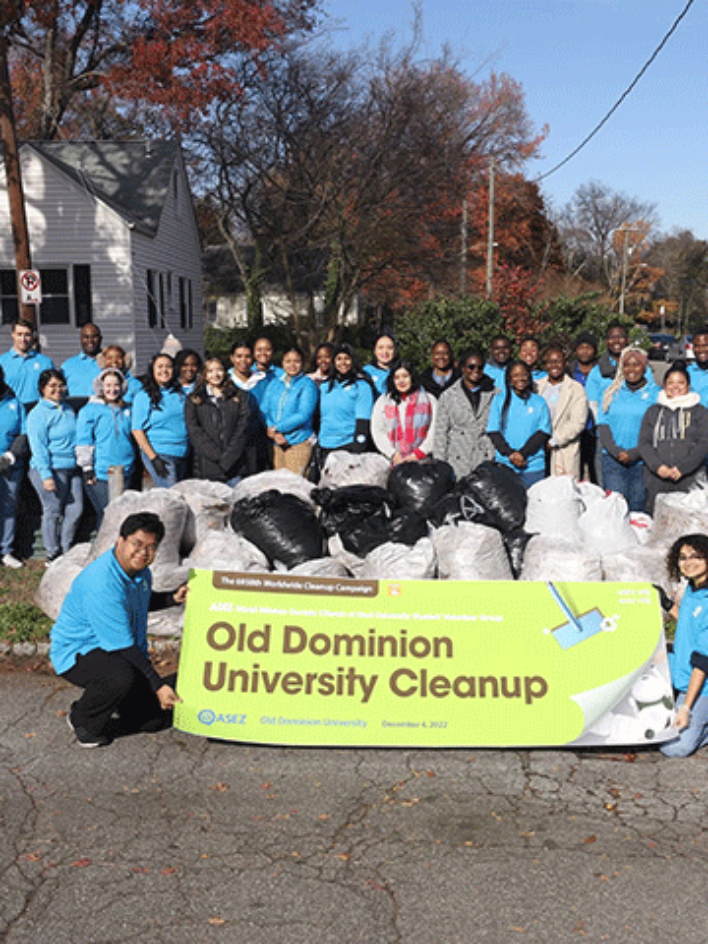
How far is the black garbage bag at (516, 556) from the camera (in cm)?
790.2
